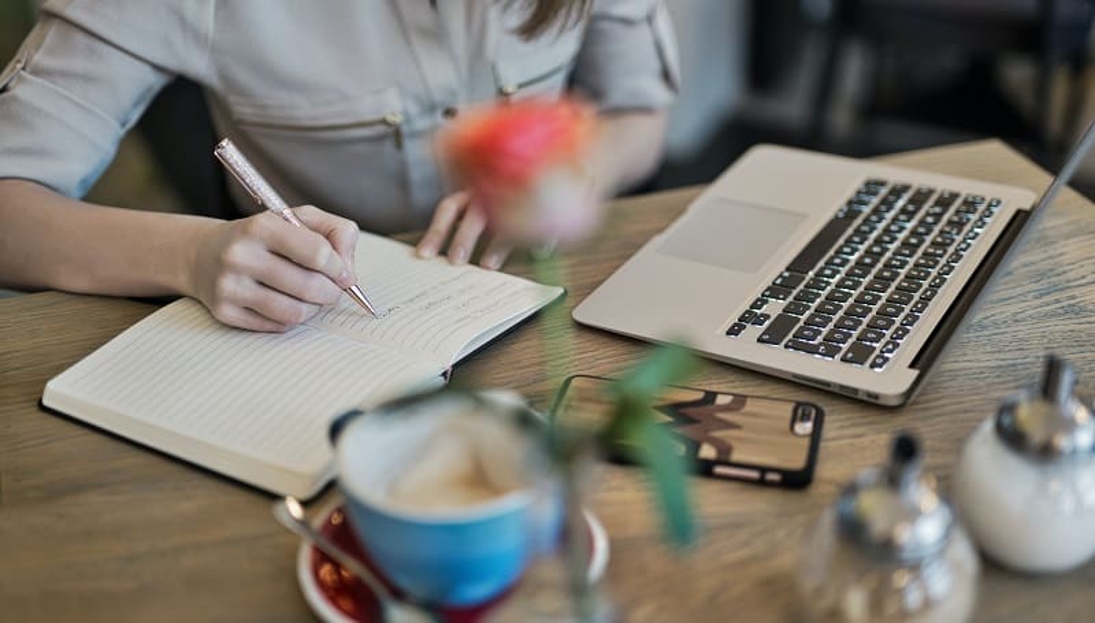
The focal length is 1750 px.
(1) longest dimension the open notebook
Reply in plain English.
Solution: The longest side of the open notebook is approximately 27.6 centimetres.
(2) how wide would u say the blue coffee cup is
Reply in plain English.
Solution: A gripper closing on the blue coffee cup needs an opening of about 9.7 centimetres.
(3) In the actual world, the silver glitter pen at column 274, row 203 is how far from the laptop keyboard at column 867, row 274? Reply in plain English.
Solution: As the crow flies, the silver glitter pen at column 274, row 203 to the laptop keyboard at column 867, row 274 is 33.2 centimetres.
